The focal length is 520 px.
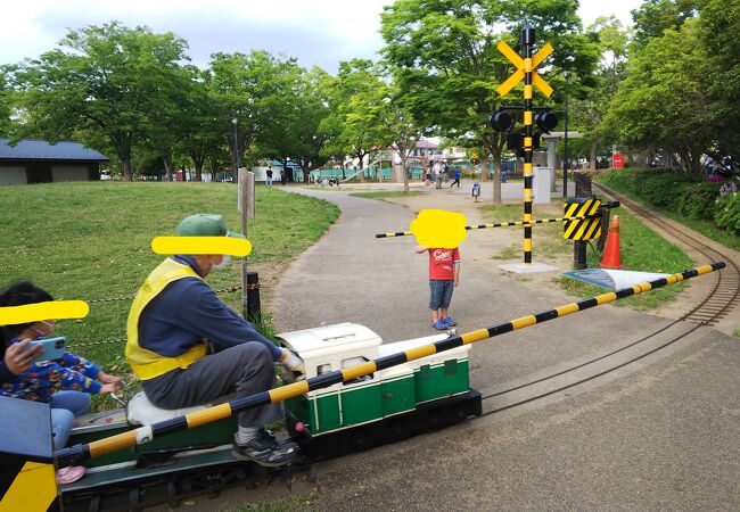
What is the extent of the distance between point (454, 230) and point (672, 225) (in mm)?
13067

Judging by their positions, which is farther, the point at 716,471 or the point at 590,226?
the point at 590,226

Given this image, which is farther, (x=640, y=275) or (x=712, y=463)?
(x=640, y=275)

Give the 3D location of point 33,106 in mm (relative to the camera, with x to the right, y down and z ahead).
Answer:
(-21792, -9697, 33375)

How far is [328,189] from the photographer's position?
39.3m

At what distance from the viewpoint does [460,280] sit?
934cm

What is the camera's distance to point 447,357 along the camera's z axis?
3.98 meters

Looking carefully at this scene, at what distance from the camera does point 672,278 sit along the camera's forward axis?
15.2 ft

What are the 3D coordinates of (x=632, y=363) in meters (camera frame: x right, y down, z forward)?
(2.68, 1.10, 5.26)

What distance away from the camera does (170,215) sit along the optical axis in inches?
668

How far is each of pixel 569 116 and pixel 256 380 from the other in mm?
41463

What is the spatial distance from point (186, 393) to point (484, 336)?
1882mm

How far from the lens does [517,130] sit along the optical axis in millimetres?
18922

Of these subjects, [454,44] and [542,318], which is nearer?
[542,318]

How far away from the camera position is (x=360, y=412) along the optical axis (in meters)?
3.59

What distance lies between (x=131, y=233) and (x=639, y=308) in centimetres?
1227

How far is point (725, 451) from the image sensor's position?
11.8 feet

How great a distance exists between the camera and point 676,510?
2.99 metres

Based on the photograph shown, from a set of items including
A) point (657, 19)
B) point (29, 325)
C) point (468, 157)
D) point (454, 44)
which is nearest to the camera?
point (29, 325)

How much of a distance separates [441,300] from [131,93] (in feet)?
120

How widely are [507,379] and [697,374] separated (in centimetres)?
179

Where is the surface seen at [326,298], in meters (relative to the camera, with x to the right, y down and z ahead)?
(-0.69, 0.68, 8.16)

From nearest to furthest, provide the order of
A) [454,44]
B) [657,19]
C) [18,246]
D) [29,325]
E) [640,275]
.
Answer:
[29,325], [640,275], [18,246], [454,44], [657,19]
